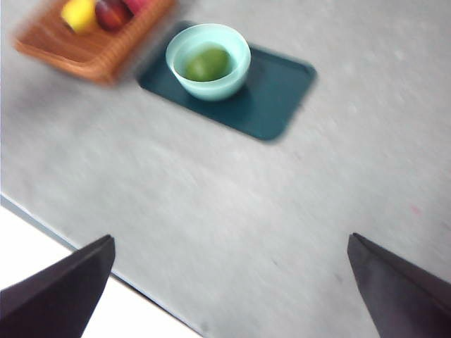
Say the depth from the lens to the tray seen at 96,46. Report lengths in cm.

It's roughly 57.7 cm from the lens.

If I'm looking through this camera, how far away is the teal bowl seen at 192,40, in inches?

19.7 in from the camera.

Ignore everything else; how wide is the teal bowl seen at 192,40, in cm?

Approximately 12.2 cm.

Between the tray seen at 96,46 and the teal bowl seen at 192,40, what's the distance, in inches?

It's about 7.9 in.

